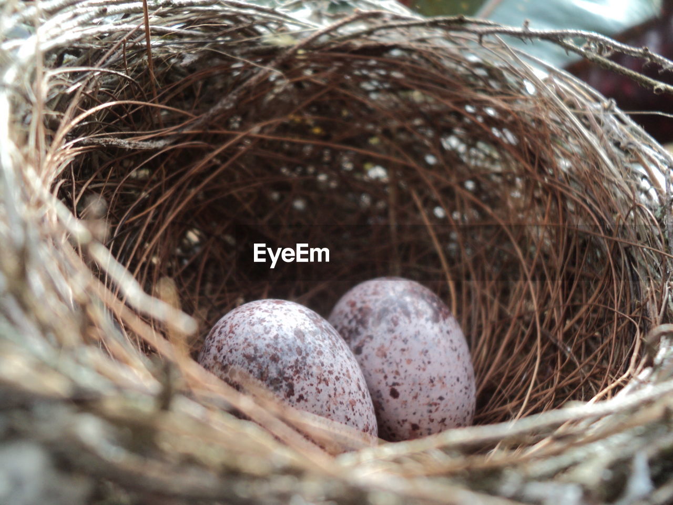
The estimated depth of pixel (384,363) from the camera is 0.09 m.
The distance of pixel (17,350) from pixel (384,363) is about 0.05 m.
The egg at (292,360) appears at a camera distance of 0.08 m.
